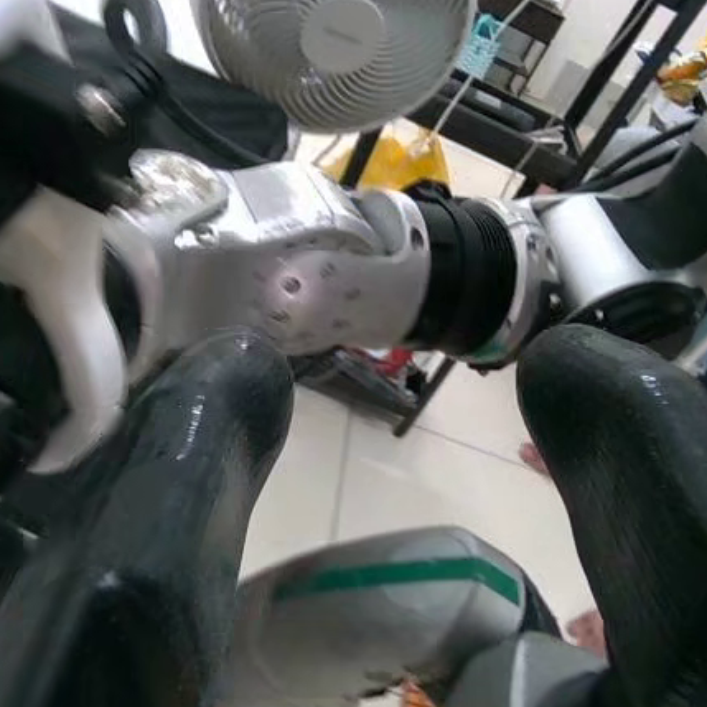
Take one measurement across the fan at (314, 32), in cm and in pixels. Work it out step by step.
True size ≈ 26.0 cm
Opposite edges: (201, 32), (467, 32)
Apparent size = 467 − 201 = 266 px
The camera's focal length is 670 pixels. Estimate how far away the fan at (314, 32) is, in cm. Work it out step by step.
Distance from the camera = focal length × true size ÷ apparent size = 670 × 26.0 ÷ 266 = 65.5 cm
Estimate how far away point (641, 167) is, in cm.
28.4
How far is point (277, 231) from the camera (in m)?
0.20
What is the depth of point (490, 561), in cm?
39.0
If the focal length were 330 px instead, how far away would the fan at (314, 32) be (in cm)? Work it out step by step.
Distance from the camera = focal length × true size ÷ apparent size = 330 × 26.0 ÷ 266 = 32.3 cm
